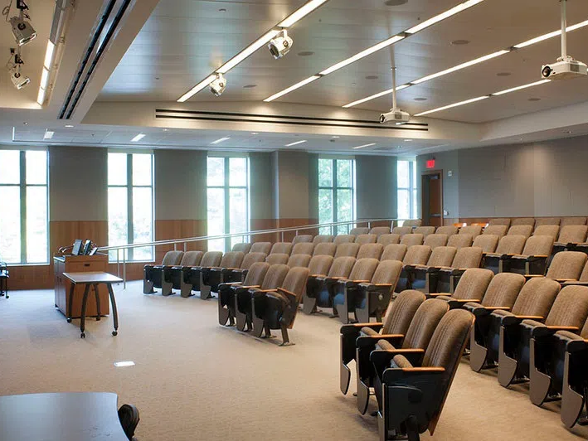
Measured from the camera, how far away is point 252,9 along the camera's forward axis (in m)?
7.33

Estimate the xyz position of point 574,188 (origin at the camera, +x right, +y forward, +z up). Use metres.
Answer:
(6.72, 15.30, 0.77)

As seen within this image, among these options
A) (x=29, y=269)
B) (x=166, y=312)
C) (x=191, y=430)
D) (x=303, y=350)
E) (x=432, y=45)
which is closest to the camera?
(x=191, y=430)

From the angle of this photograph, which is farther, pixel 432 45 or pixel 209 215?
pixel 209 215

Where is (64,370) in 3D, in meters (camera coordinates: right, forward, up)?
(-2.36, 6.61, -1.53)

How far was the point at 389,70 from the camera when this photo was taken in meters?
10.6

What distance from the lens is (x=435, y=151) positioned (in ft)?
60.9

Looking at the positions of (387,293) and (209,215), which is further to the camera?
(209,215)

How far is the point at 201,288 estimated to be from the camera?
491 inches

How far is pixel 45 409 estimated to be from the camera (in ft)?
8.01

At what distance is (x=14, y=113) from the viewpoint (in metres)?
11.2

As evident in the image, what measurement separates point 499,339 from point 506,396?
1.78 feet

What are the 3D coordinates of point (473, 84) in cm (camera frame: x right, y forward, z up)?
(326, 1165, 249)

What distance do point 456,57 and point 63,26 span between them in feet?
19.1

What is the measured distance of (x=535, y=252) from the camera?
9433 millimetres

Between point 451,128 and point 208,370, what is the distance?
1136cm

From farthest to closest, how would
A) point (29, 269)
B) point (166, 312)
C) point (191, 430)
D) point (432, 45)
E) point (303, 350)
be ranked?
point (29, 269)
point (166, 312)
point (432, 45)
point (303, 350)
point (191, 430)

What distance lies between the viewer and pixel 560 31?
8496 mm

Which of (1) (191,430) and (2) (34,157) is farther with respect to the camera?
(2) (34,157)

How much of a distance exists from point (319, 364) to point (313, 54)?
4836mm

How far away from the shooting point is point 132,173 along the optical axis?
1756 cm

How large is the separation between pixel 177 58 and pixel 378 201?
470 inches

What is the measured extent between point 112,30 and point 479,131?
11653 millimetres
